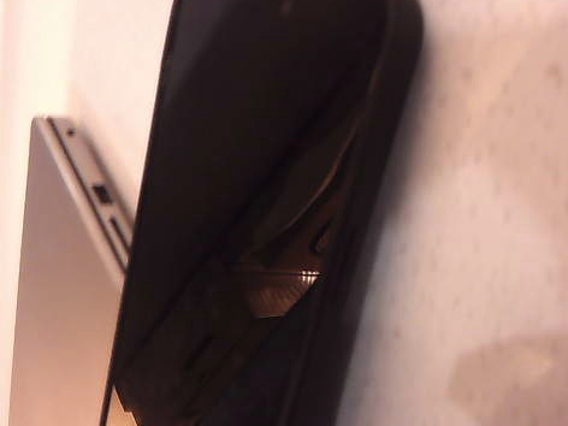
Say whether pixel <69, 129> sits closer to the lens than pixel <284, 295> does. Return a boolean.
False
In this image, is pixel <461, 80> over 47mm away from the camera? Return a boolean.
True
whether pixel <46, 370> is farther from the viewer than pixel <112, 152>
Return a boolean.
True
